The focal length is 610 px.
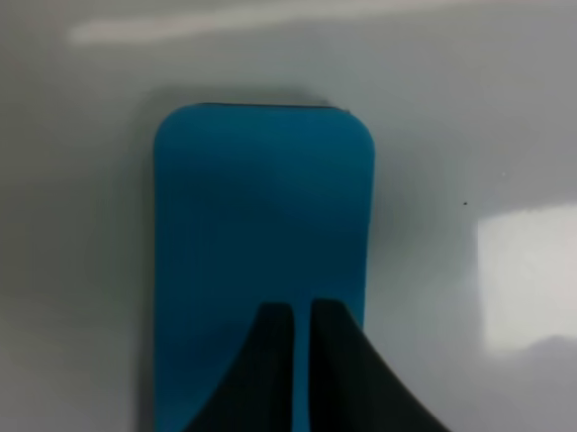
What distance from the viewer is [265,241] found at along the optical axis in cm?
14.3

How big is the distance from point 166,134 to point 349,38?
50 millimetres

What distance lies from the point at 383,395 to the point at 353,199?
64mm

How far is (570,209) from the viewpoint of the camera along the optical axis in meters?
0.156

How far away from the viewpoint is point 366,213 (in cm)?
14.3

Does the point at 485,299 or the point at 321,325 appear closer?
the point at 321,325

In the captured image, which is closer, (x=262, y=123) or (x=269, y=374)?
(x=269, y=374)

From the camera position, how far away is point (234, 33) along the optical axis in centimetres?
14.9

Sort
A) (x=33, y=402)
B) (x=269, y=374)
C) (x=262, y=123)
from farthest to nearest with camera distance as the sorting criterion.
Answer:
(x=33, y=402), (x=262, y=123), (x=269, y=374)

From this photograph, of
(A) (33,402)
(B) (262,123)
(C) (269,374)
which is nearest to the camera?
(C) (269,374)

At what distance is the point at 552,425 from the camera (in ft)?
0.538

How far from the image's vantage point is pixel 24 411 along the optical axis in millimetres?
160

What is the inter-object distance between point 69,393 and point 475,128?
12.2 centimetres

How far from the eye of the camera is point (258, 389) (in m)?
0.086

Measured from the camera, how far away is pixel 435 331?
160 mm

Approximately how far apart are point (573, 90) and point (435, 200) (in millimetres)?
43

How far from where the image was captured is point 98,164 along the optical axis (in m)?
0.152

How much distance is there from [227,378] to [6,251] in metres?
0.090

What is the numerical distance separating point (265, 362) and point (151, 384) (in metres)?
0.077

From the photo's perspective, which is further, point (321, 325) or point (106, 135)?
point (106, 135)

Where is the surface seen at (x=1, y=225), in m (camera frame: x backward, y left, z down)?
(-0.153, 0.071, 0.002)

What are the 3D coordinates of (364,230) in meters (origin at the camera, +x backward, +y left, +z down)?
(-0.144, -0.018, 0.003)

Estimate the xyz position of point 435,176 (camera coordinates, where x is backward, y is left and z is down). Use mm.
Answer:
(-154, -37, -10)
